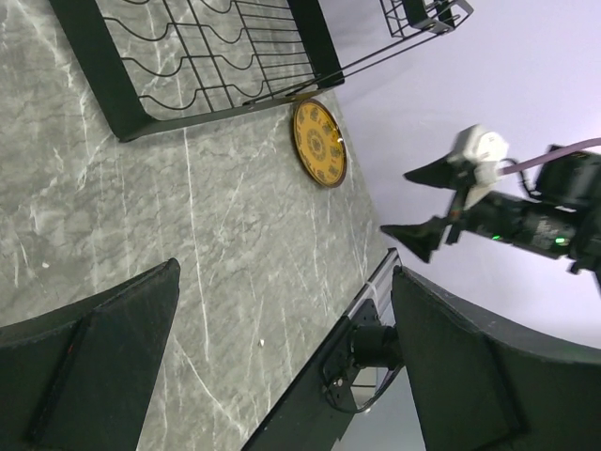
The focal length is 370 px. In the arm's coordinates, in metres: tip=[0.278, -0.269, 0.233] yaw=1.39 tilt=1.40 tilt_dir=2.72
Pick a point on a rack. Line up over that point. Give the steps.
Rack: at (167, 65)
Where the gripper would land: (58, 317)
Error right in the image ≈ 0.030 m
Error up in the image ≈ 0.259 m
Image right, in the arm's axes = (cos(yaw), sin(yaw)) = (cos(1.39), sin(1.39)) = (0.180, 0.984)
Image up, in the arm's axes = (-sin(yaw), cos(yaw)) = (-0.984, 0.180)
Move = error right × image right + error up × image up = 0.030 × (0.180, 0.984) + 0.259 × (-0.984, 0.180) = (-0.249, 0.076) m
New position = tip + move = (0.278, -0.269) + (-0.249, 0.076) = (0.029, -0.193) m
Distance to move = √((-0.249)² + 0.076²) = 0.260 m
Lined up to begin with (within 0.02 m)? 0.260 ≥ 0.02, so no
